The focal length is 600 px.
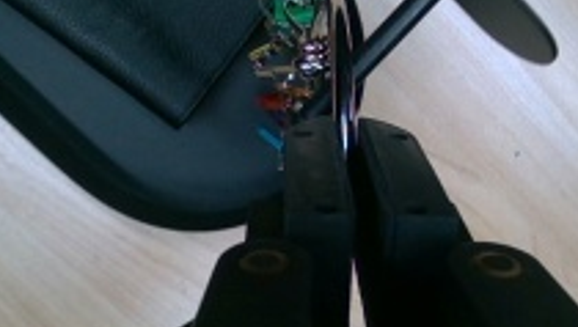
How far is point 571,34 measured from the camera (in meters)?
0.297

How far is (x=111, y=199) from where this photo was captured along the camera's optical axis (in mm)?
304

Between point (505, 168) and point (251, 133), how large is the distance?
0.132m

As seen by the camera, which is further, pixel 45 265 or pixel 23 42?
pixel 45 265

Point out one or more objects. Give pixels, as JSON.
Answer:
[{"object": "key ring", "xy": [339, 59]}]

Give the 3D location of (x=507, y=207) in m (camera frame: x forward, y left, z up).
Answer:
(0.314, -0.115, -0.023)

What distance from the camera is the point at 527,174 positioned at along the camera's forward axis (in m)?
0.311

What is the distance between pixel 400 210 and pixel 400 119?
22.7 cm

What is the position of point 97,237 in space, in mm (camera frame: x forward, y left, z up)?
(308, 98, -38)

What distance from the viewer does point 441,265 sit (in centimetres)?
7.9

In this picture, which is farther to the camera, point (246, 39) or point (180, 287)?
point (180, 287)

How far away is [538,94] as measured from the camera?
0.302 meters

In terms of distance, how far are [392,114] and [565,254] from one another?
0.124m

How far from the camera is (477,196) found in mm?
312

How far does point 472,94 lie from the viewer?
0.987ft

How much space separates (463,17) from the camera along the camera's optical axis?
293mm

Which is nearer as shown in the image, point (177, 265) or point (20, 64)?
point (20, 64)

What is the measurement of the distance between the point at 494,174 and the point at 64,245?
8.83 inches
